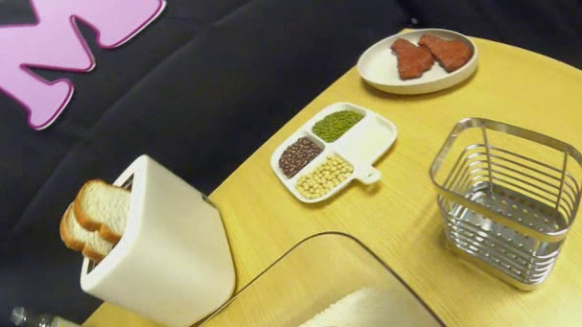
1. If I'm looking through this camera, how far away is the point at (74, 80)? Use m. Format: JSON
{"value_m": 0.431}
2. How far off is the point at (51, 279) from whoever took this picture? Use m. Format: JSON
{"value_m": 0.459}
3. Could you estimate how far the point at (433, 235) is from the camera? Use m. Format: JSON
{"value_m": 0.247}
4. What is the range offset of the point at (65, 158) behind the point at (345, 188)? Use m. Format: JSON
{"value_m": 0.101}
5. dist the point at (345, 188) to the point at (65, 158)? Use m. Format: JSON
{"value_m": 0.481}
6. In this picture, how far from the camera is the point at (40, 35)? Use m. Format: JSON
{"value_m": 0.369}
